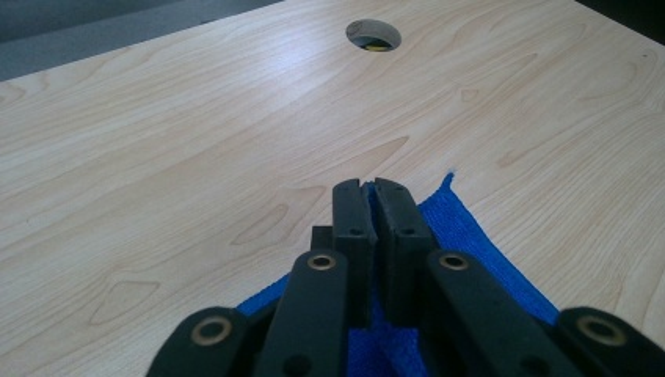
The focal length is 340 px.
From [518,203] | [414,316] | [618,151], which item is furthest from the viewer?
[618,151]

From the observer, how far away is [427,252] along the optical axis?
3.11 inches

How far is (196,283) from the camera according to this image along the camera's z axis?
0.536 ft

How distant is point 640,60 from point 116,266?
1.487 feet

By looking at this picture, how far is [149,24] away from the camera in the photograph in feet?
4.04

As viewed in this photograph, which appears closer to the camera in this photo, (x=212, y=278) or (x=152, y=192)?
(x=212, y=278)

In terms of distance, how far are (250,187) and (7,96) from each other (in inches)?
6.81

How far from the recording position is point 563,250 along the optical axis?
0.19 meters

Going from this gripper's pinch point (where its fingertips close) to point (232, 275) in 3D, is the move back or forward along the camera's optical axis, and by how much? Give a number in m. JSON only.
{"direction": "forward", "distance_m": 0.054}

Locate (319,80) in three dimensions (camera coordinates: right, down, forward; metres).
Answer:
(-0.011, -0.081, 0.256)

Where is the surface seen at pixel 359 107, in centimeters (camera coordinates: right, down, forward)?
(1.9, -5.8, 24.4)

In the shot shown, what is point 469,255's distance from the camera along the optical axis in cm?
7.4

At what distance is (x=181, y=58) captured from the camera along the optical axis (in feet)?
0.84

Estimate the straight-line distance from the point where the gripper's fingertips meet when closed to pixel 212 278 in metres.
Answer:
0.09

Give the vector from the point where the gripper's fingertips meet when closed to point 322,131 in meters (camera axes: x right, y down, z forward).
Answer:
(-0.017, -0.046, 0.114)

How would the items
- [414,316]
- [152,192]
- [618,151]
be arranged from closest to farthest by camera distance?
[414,316] < [152,192] < [618,151]

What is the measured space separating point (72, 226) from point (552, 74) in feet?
1.20

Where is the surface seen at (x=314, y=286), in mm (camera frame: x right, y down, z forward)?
(-4, 19, 65)

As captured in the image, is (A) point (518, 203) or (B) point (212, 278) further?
(A) point (518, 203)

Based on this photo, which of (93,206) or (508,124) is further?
(508,124)

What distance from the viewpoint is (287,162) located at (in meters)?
0.21

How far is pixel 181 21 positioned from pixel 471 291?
1.49 meters

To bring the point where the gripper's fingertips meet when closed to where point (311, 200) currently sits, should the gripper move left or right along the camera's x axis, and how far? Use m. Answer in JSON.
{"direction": "left", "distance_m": 0.022}

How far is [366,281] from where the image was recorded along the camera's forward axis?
8.3 cm

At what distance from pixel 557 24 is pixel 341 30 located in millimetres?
228

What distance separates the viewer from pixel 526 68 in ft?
0.96

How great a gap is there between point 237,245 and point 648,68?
39.4 centimetres
